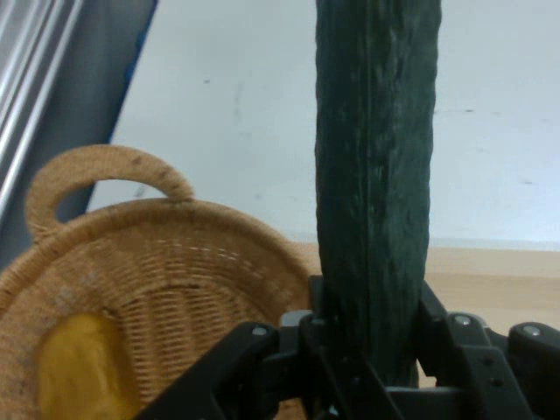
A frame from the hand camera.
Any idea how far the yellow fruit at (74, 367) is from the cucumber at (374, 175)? Taking depth into account, the yellow fruit at (74, 367) and the cucumber at (374, 175) are 28.5 centimetres apart.
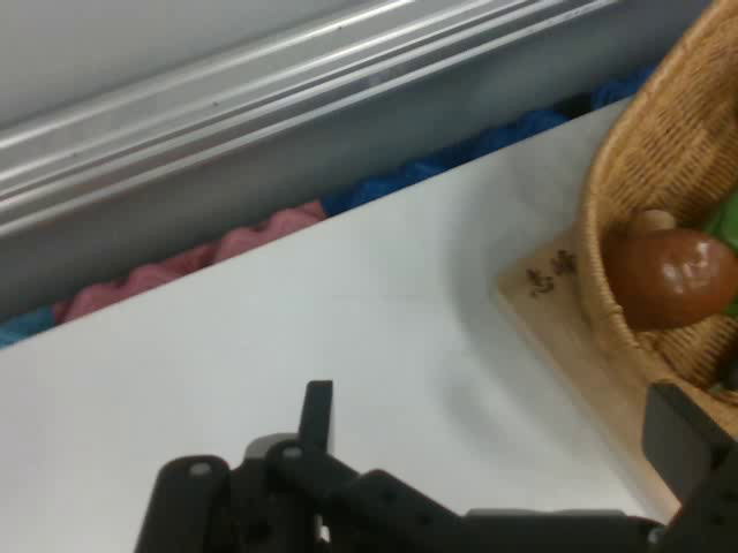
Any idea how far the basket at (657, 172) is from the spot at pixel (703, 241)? Taking depth into account, the basket at (657, 172) and the spot at pixel (703, 241) are 8.1 centimetres apart.
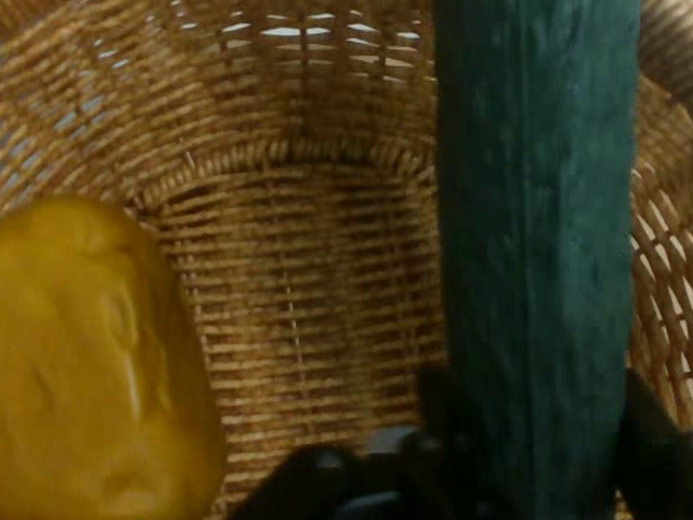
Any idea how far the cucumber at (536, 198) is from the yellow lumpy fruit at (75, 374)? Taking depth into account, the cucumber at (536, 198) and the yellow lumpy fruit at (75, 374) are 12.0 centimetres apart.
